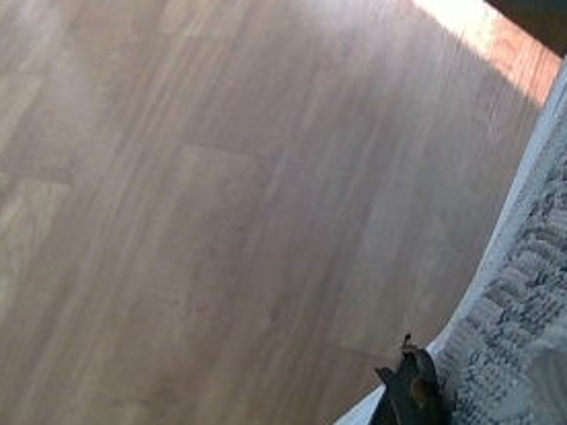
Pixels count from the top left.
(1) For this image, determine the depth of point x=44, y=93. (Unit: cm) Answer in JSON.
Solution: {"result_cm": 92.0}
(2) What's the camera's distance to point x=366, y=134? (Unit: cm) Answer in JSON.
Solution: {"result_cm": 73.8}
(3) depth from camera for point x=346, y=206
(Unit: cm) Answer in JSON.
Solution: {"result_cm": 71.3}
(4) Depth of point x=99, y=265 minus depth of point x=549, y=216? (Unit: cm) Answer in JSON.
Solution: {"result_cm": 69.9}
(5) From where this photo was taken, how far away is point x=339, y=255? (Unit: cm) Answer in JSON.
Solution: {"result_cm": 69.5}
